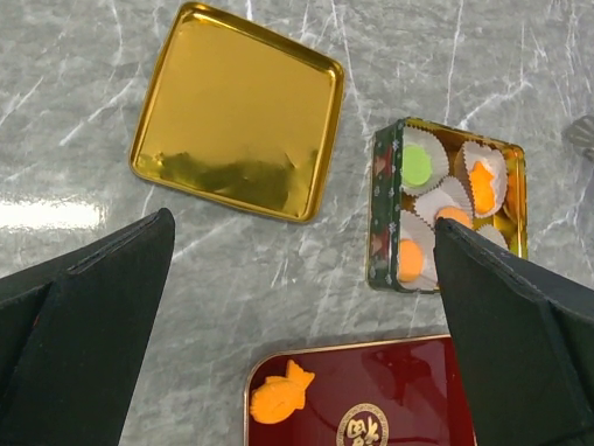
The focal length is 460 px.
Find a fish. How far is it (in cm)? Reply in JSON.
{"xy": [281, 395], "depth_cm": 38.3}
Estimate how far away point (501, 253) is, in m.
0.11
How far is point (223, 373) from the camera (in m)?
0.38
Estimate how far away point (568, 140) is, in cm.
63.9
